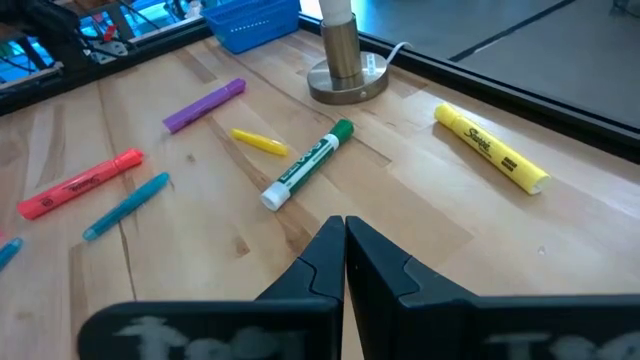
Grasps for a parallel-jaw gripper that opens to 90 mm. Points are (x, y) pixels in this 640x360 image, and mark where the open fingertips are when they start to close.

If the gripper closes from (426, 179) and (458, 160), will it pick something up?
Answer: No

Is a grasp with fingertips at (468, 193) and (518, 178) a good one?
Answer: No

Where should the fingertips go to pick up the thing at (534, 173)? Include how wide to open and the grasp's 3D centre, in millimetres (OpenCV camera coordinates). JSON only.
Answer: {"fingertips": [[451, 157], [502, 134]], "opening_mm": 55, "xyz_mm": [140, -28, 284]}

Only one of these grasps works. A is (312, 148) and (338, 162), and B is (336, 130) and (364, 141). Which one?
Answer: A

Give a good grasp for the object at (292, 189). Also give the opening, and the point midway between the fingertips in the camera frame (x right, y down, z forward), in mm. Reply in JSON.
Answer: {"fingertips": [[276, 174], [343, 165]], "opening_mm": 63, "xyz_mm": [-7, -7, 299]}

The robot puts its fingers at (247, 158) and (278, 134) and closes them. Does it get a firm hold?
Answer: Yes

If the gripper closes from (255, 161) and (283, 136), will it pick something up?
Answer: Yes

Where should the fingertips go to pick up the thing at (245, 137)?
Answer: [[248, 153], [268, 136]]

